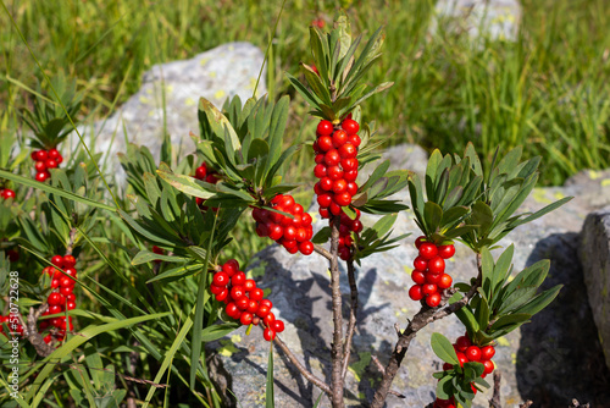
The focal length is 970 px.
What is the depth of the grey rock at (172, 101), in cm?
92.9
